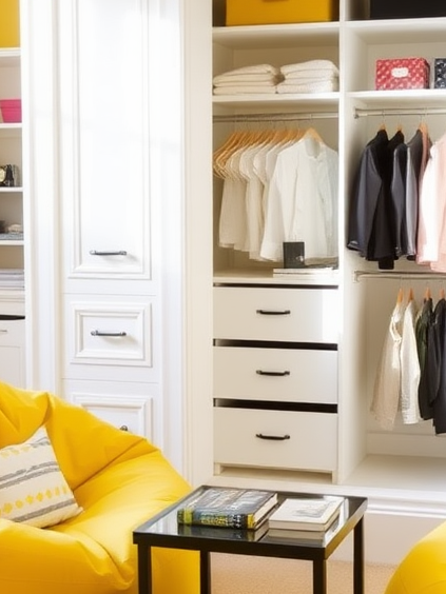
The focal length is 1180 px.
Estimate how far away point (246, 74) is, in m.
4.777
